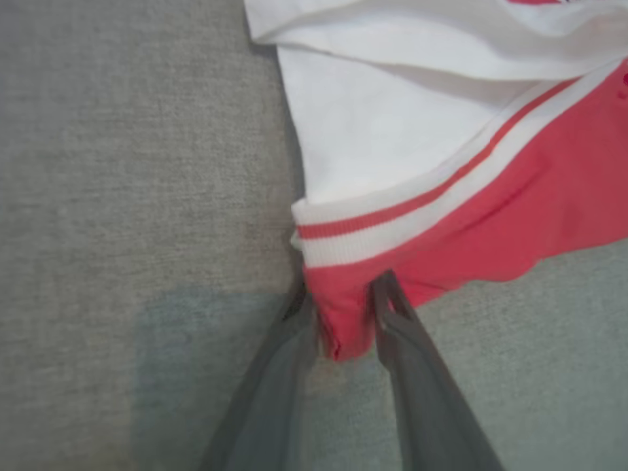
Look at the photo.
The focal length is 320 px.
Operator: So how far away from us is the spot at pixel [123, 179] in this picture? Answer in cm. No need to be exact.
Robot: 9cm
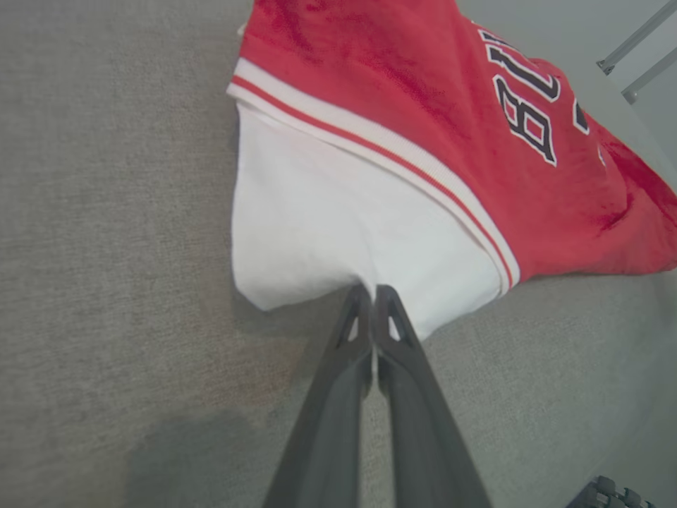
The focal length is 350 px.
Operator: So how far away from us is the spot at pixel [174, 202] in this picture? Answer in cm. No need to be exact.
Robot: 15cm
